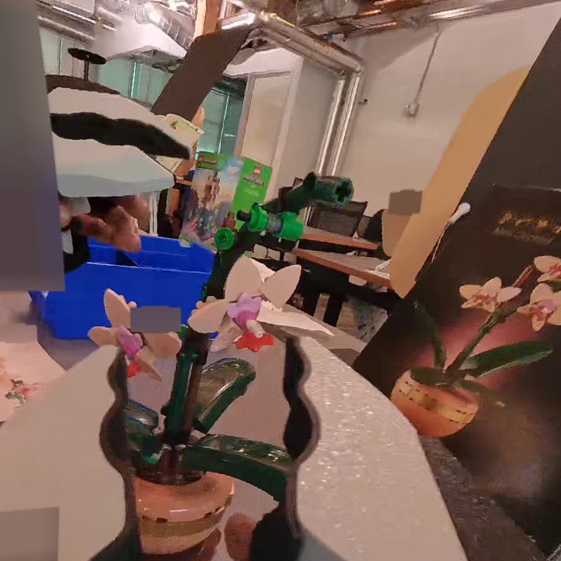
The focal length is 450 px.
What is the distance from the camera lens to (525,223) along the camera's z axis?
0.385 metres

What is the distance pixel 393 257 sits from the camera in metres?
0.547

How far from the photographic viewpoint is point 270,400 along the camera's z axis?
51.6cm

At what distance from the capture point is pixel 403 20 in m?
5.615

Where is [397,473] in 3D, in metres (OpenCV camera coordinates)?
(0.021, 0.036, 0.080)

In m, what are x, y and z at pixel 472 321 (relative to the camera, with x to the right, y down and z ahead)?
(0.136, 0.036, 0.356)

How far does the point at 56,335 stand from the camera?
0.528 metres

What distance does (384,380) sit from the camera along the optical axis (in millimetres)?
366

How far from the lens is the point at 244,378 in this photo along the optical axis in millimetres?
291

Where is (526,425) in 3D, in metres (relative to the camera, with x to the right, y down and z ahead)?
(0.149, 0.094, 0.291)

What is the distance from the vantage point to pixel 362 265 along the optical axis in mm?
2499

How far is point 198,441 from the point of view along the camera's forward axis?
21.7cm
